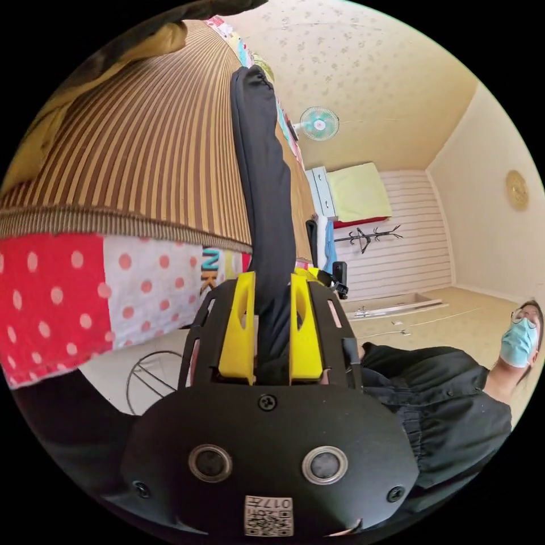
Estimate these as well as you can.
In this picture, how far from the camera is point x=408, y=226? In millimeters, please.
Approximately 2696 millimeters.
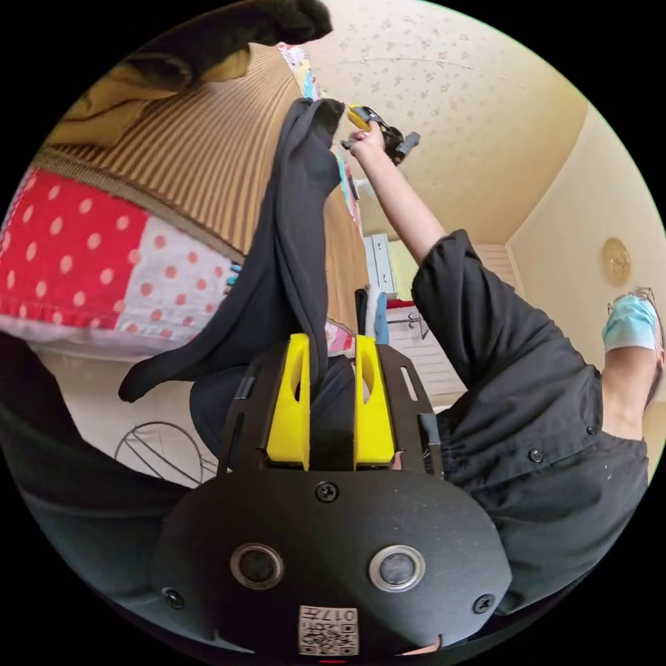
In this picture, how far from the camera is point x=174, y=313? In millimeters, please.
Approximately 167 millimeters.
